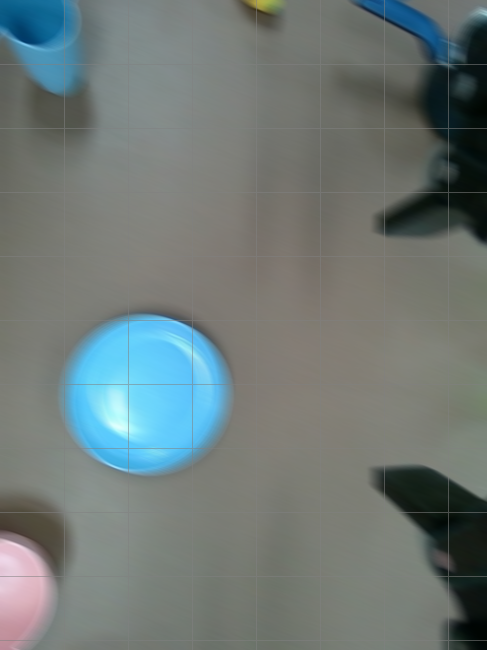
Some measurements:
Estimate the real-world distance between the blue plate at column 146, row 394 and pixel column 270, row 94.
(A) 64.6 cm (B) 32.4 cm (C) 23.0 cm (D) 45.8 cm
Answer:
(D)
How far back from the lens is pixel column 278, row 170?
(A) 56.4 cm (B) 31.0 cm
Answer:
(A)
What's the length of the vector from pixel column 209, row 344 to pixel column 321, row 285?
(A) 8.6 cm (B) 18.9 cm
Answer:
(B)
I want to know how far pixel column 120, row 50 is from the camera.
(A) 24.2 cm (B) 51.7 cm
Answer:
(B)
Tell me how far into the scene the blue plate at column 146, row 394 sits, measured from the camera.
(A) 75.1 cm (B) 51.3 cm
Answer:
(B)
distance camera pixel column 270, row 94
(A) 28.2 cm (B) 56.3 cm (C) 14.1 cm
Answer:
(B)
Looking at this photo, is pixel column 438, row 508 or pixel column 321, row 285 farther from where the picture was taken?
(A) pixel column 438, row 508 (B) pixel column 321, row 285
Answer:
(B)
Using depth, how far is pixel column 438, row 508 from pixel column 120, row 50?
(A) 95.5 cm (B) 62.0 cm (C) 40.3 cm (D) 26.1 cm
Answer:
(B)
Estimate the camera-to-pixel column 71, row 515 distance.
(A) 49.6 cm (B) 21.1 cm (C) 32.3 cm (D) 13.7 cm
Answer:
(A)
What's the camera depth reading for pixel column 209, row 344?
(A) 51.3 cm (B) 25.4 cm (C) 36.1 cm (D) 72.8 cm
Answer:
(A)
